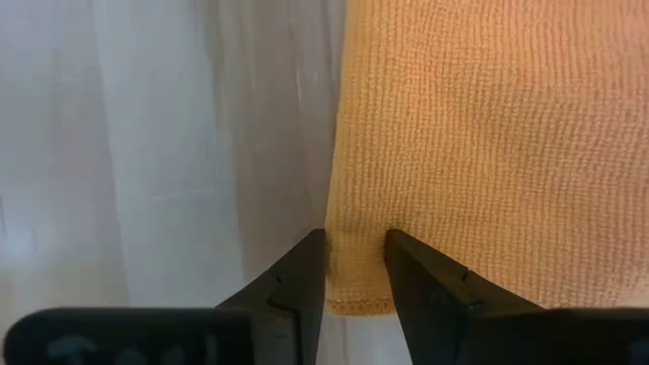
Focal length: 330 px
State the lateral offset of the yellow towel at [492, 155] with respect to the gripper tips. Right: 4.3 cm
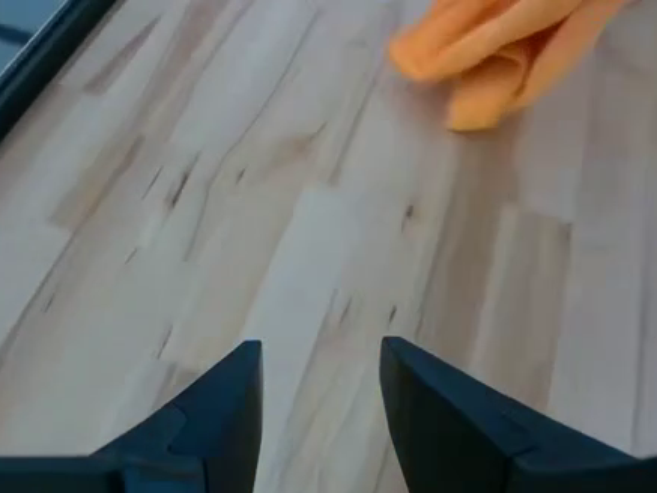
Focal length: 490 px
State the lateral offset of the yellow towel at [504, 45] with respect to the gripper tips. Right: 14.1 cm
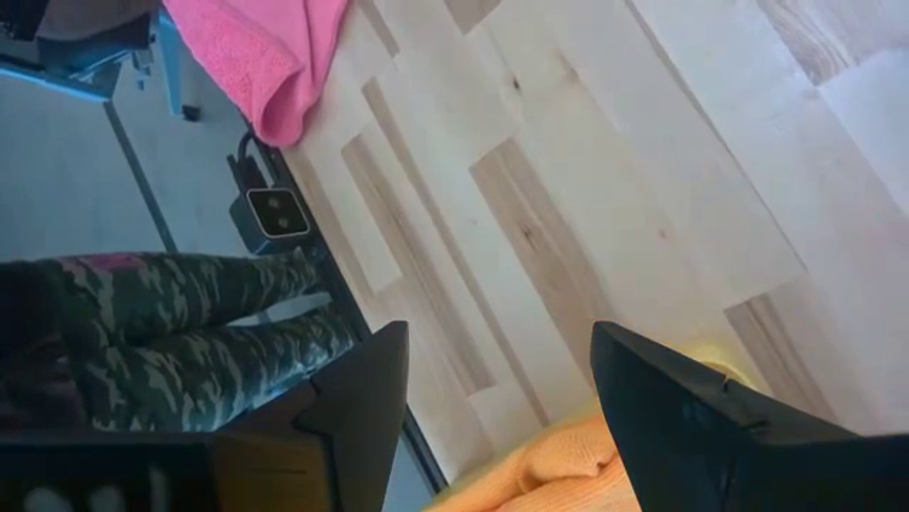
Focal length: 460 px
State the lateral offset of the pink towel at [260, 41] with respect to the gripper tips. Left: 16.9 cm
